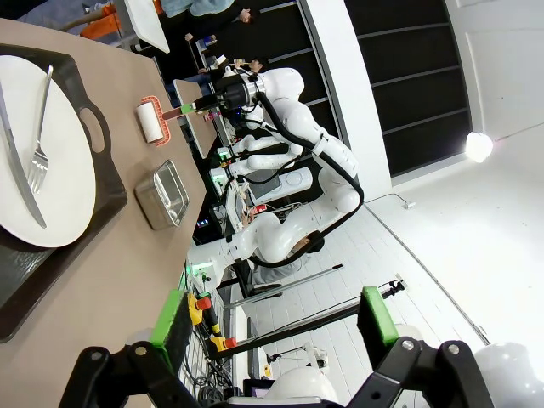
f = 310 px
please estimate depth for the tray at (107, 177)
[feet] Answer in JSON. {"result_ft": 1.6}
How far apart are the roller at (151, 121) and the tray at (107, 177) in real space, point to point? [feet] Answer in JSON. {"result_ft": 1.0}
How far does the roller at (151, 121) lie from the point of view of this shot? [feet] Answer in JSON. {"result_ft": 2.4}
